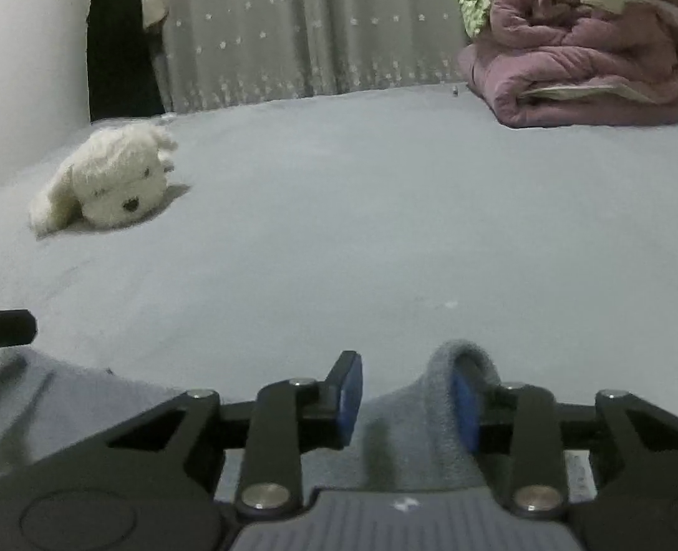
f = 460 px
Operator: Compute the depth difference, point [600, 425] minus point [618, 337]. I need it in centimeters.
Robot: About -14.1 centimetres
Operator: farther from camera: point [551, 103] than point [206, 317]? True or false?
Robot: True
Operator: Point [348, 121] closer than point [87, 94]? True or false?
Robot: True
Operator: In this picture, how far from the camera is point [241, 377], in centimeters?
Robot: About 23.8 centimetres
